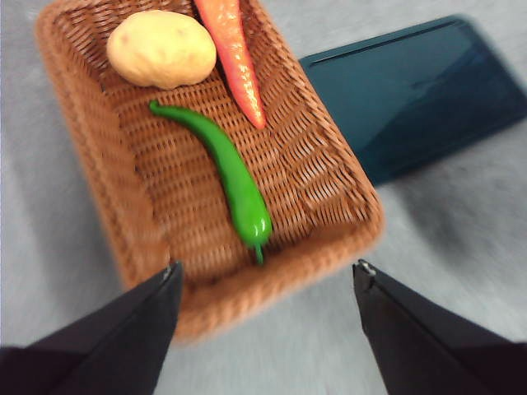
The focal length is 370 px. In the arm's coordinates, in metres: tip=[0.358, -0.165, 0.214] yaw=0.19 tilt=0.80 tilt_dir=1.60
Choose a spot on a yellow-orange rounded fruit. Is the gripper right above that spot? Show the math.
Yellow-orange rounded fruit: at (160, 48)
Going straight down, the gripper lands at: (233, 335)
Gap right in the image ≈ -0.073 m
Gap up in the image ≈ 0.220 m
Image right, in the arm's axes = (cos(yaw), sin(yaw)) = (cos(0.19), sin(0.19)) = (0.982, 0.189)
Image up, in the arm's axes = (-sin(yaw), cos(yaw)) = (-0.189, 0.982)
Move = gap right × image right + gap up × image up = -0.073 × (0.982, 0.189) + 0.220 × (-0.189, 0.982) = (-0.113, 0.202) m
Goal = tip + move = (0.358, -0.165) + (-0.113, 0.202) = (0.245, 0.037) m
Length of the move = √((-0.113)² + 0.202²) = 0.231 m
Lined up (within 0.02 m)? 0.231 ≥ 0.02, so no
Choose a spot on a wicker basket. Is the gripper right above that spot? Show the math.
Wicker basket: at (81, 156)
Going straight down, the gripper lands at: (233, 335)
Gap right in the image ≈ -0.117 m
Gap up in the image ≈ 0.116 m
Image right, in the arm's axes = (cos(yaw), sin(yaw)) = (cos(0.19), sin(0.19)) = (0.982, 0.189)
Image up, in the arm's axes = (-sin(yaw), cos(yaw)) = (-0.189, 0.982)
Move = gap right × image right + gap up × image up = -0.117 × (0.982, 0.189) + 0.116 × (-0.189, 0.982) = (-0.137, 0.092) m
Goal = tip + move = (0.358, -0.165) + (-0.137, 0.092) = (0.221, -0.073) m
Length of the move = √((-0.137)² + 0.092²) = 0.165 m
Lined up (within 0.02 m)? 0.165 ≥ 0.02, so no
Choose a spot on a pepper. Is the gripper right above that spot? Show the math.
Pepper: at (235, 176)
Going straight down, the gripper lands at: (233, 335)
Gap right in the image ≈ -0.005 m
Gap up in the image ≈ 0.120 m
Image right, in the arm's axes = (cos(yaw), sin(yaw)) = (cos(0.19), sin(0.19)) = (0.982, 0.189)
Image up, in the arm's axes = (-sin(yaw), cos(yaw)) = (-0.189, 0.982)
Move = gap right × image right + gap up × image up = -0.005 × (0.982, 0.189) + 0.120 × (-0.189, 0.982) = (-0.028, 0.117) m
Goal = tip + move = (0.358, -0.165) + (-0.028, 0.117) = (0.330, -0.048) m
Length of the move = √((-0.028)² + 0.117²) = 0.120 m
Lined up (within 0.02 m)? 0.120 ≥ 0.02, so no
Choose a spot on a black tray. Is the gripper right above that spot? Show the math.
Black tray: at (411, 95)
Going straight down, the gripper lands at: (233, 335)
Gap right in the image ≈ 0.190 m
Gap up in the image ≈ 0.255 m
Image right, in the arm's axes = (cos(yaw), sin(yaw)) = (cos(0.19), sin(0.19)) = (0.982, 0.189)
Image up, in the arm's axes = (-sin(yaw), cos(yaw)) = (-0.189, 0.982)
Move = gap right × image right + gap up × image up = 0.190 × (0.982, 0.189) + 0.255 × (-0.189, 0.982) = (0.138, 0.286) m
Goal = tip + move = (0.358, -0.165) + (0.138, 0.286) = (0.496, 0.121) m
Length of the move = √(0.138² + 0.286²) = 0.318 m
Lined up (within 0.02 m)? 0.318 ≥ 0.02, so no
